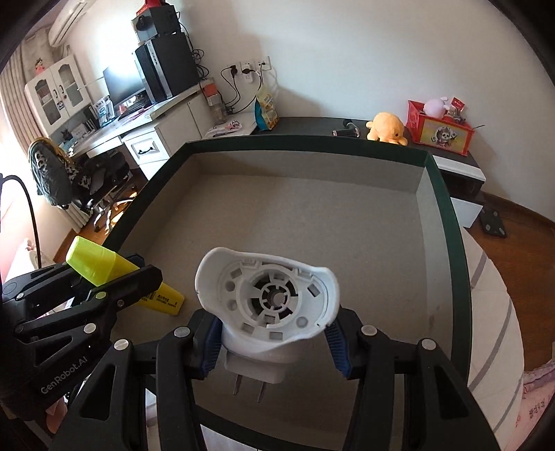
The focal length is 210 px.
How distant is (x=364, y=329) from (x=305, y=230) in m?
0.122

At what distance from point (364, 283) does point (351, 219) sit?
0.064 m

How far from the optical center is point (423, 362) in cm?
5.1

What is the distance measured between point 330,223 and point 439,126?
97.2 cm

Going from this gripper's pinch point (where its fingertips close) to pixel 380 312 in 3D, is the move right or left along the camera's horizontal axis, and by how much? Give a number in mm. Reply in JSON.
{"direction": "right", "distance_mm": 75}

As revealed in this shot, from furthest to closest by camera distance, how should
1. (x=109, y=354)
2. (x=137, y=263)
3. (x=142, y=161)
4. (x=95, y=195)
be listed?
1. (x=95, y=195)
2. (x=142, y=161)
3. (x=137, y=263)
4. (x=109, y=354)

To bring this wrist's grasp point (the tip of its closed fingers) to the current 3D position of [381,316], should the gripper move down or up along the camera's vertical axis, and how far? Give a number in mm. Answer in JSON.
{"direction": "down", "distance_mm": 19}

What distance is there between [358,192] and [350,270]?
0.092m

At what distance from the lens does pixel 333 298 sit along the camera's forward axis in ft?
0.246

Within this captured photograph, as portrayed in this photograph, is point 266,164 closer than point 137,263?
No

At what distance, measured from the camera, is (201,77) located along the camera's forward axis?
3.122ft

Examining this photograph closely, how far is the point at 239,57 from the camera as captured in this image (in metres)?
0.843

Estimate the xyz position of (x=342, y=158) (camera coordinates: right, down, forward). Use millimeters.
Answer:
(68, -78, 195)

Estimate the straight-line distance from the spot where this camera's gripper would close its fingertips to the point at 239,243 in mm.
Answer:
76

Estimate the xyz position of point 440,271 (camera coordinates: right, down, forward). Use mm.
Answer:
(113, 23, 112)

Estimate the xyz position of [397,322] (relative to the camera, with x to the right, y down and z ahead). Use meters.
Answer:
(0.087, 0.059, 0.124)

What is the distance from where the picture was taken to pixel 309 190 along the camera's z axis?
218mm

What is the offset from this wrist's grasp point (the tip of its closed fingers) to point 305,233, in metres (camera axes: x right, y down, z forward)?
(0.027, -0.040, 0.057)

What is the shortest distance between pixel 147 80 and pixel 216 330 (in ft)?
3.951

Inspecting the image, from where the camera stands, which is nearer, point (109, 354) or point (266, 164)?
point (109, 354)

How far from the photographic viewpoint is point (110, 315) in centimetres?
7.9

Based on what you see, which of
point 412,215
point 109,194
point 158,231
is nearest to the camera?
point 412,215

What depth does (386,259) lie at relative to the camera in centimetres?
15.6

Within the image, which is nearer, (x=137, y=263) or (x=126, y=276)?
(x=126, y=276)

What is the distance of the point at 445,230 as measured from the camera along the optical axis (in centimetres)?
11.4

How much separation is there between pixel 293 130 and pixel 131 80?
44.87 inches

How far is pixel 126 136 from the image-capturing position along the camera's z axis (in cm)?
80.7
